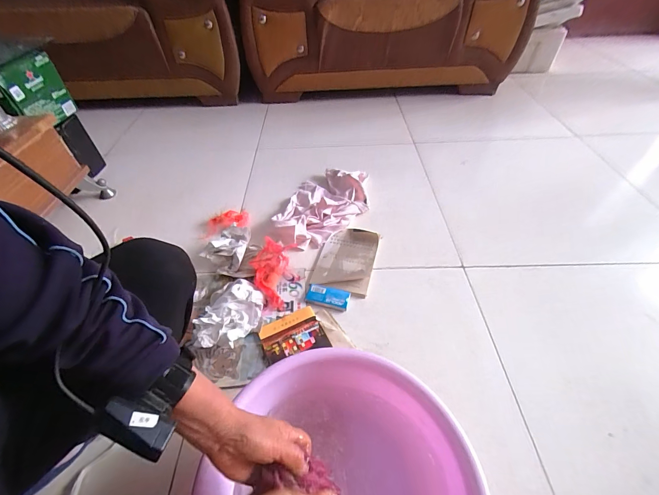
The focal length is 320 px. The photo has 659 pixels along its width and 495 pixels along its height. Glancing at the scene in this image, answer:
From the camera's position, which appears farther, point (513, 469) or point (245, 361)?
point (245, 361)

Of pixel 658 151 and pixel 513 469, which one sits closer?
pixel 513 469

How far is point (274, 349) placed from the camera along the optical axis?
0.659 metres

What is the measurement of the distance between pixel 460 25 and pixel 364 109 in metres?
0.451

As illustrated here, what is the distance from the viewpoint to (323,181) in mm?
1050

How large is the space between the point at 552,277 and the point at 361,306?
459 millimetres

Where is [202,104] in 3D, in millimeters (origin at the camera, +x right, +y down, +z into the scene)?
(-628, -702, 1521)

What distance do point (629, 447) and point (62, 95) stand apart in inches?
64.64

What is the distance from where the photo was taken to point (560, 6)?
139.4cm

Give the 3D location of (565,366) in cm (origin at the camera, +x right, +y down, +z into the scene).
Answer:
(46.4, 23.5, 66.1)

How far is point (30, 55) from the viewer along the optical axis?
86.5 cm

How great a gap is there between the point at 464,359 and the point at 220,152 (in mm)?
1541

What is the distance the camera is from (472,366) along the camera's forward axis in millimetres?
662

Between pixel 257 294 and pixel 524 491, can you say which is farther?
pixel 257 294

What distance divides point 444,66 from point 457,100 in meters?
0.153

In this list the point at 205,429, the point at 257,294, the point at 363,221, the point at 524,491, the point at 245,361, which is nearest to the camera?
the point at 205,429

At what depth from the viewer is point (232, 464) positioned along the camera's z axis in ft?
1.147

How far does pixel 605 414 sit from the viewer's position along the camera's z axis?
0.594 meters

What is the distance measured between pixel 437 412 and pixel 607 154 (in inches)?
58.91

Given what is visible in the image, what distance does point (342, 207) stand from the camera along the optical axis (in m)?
0.921

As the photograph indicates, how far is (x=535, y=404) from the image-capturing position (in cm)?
61.5

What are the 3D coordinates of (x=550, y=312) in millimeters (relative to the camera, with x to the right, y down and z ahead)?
(487, 143, 733)

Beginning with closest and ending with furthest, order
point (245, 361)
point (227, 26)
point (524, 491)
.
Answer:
point (524, 491)
point (245, 361)
point (227, 26)
